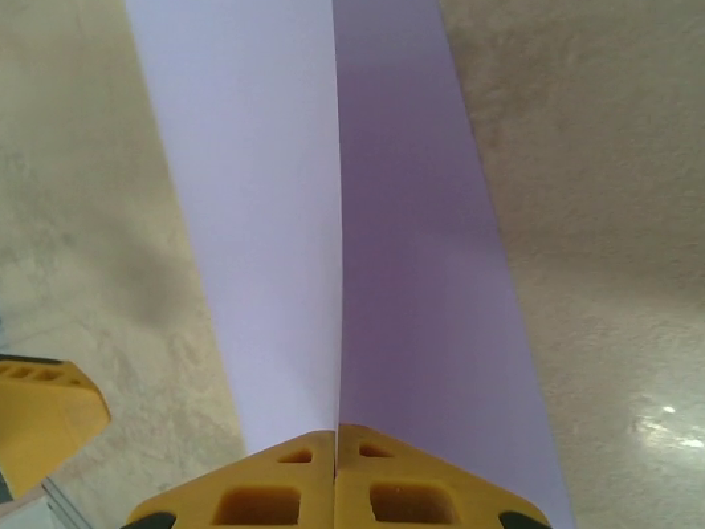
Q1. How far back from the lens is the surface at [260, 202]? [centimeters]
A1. approximately 18.1 centimeters

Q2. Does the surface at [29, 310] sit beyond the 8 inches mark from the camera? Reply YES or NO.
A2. YES

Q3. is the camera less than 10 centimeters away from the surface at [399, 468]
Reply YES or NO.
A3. YES

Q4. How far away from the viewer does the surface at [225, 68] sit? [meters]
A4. approximately 0.174 meters

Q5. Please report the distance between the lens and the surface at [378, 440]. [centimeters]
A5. approximately 8.4 centimeters

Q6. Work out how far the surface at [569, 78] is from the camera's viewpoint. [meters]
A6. approximately 0.104 meters

